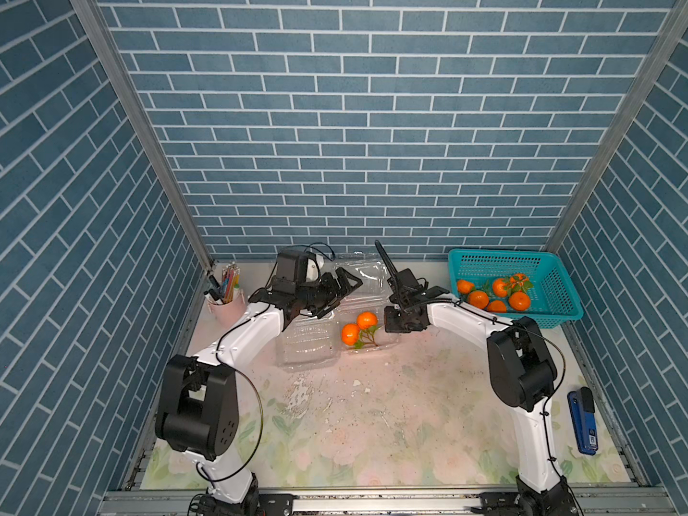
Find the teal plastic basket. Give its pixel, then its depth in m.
(553, 302), 1.084 m
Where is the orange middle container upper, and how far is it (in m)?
(499, 285), 1.098 m
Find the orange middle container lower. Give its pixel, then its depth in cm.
(520, 278), 110.3 cm
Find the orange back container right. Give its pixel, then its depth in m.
(519, 301), 1.076 m
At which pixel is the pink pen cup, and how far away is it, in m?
(224, 313), 1.009 m
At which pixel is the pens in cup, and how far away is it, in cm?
(221, 292), 100.3 cm
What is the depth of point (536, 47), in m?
0.777
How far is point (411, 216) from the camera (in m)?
1.128
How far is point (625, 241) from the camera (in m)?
0.891
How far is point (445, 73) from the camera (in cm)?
81.1
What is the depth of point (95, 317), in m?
0.744
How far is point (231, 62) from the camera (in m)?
0.799
